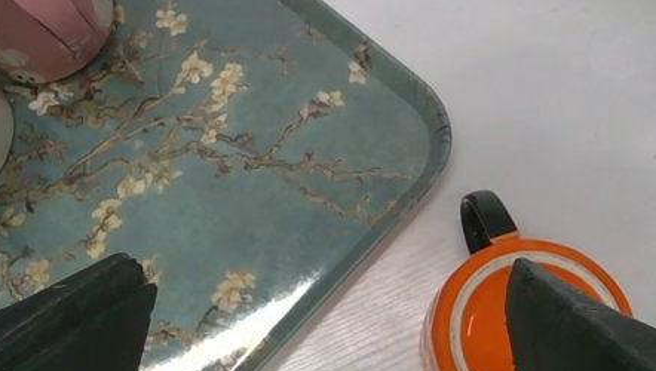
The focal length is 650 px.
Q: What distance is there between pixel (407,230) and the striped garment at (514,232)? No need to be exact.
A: I'd need a view that shows the striped garment, and this one doesn't.
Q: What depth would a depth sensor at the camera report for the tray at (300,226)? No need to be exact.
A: Its depth is about 36cm.
